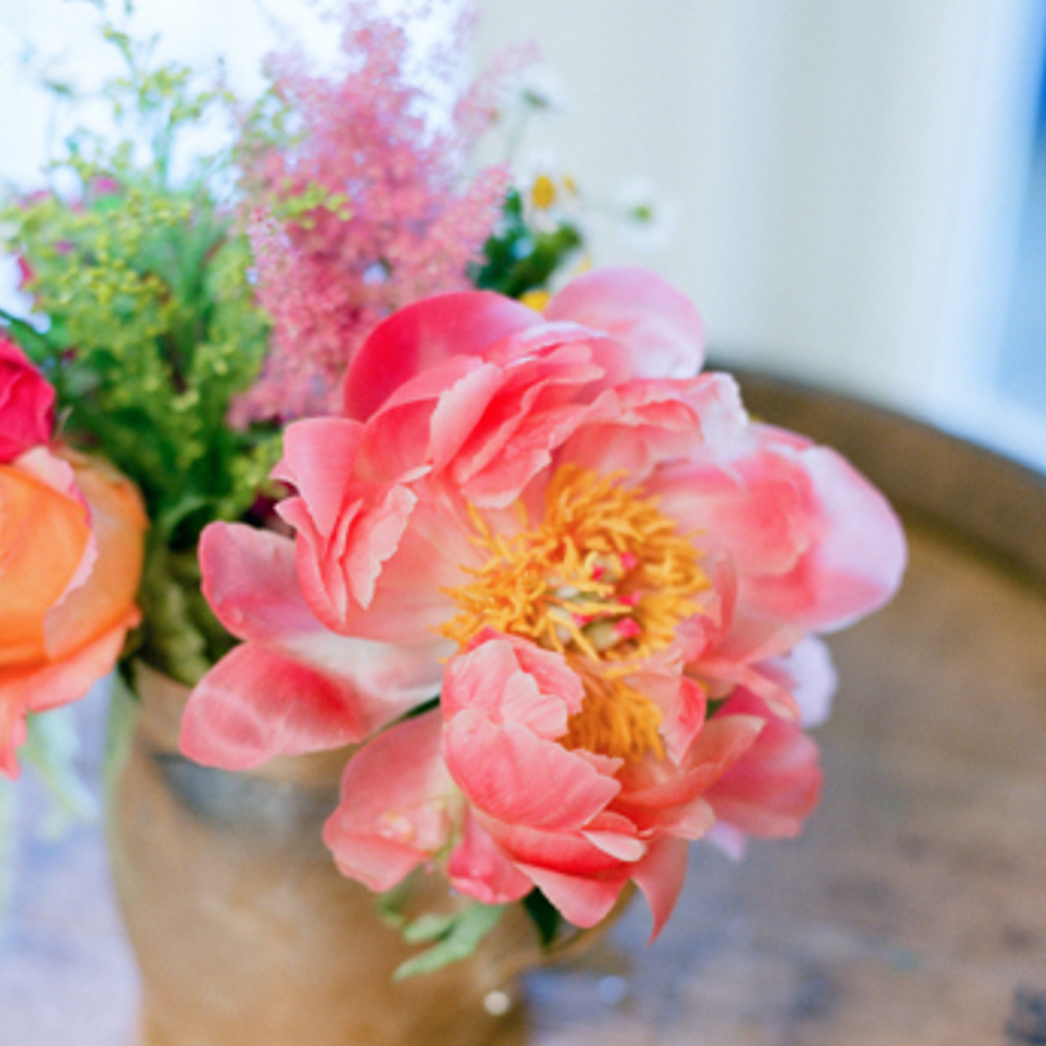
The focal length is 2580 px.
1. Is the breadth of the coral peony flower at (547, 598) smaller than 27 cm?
Yep.
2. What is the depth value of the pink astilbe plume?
Roughly 51.6 cm.
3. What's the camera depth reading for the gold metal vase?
Around 56.2 cm.
